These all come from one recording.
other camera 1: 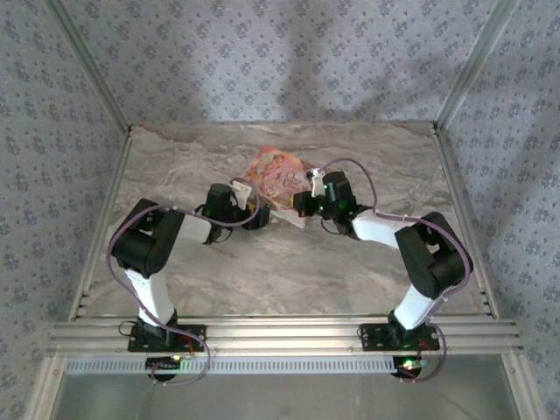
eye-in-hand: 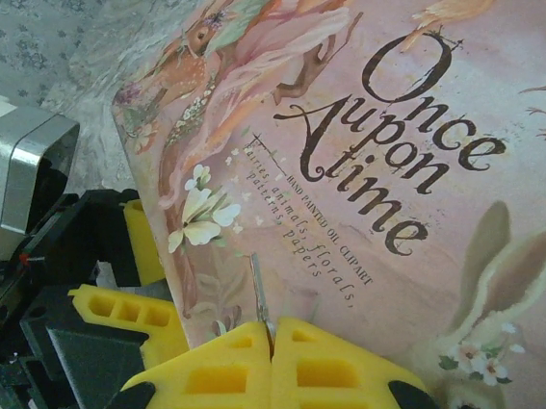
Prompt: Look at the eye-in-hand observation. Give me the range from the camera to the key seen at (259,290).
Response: I'd estimate 0.114 meters.

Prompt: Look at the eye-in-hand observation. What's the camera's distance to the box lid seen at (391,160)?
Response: About 0.109 meters.

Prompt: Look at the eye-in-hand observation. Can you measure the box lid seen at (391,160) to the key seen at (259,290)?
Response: The distance is about 0.055 meters.

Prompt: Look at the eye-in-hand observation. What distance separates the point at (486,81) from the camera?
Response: I'd say 0.102 meters.

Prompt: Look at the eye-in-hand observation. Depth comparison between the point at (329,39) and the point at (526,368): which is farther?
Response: I think the point at (329,39).

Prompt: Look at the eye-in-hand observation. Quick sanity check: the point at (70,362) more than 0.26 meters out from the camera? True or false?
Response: False.

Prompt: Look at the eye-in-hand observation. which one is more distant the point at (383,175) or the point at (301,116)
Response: The point at (301,116) is further away.

